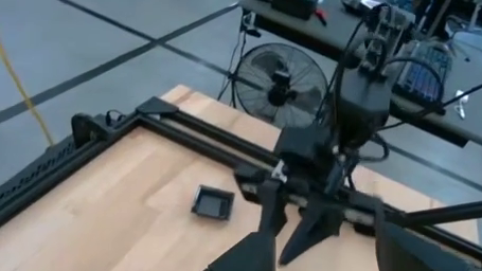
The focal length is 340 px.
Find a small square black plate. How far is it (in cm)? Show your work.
Location: (214, 199)
Endpoints: (194, 198), (231, 207)
Size in the image = sqrt((231 - 194)^2 + (207 - 198)^2) = 38 px
Actual size ≈ 6.2 cm
Distance = focal length * actual size / size in the image = 340 * 6.2 / 38 = 55.5 cm
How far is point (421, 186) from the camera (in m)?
2.233
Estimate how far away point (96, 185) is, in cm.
53.9
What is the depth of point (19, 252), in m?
0.435
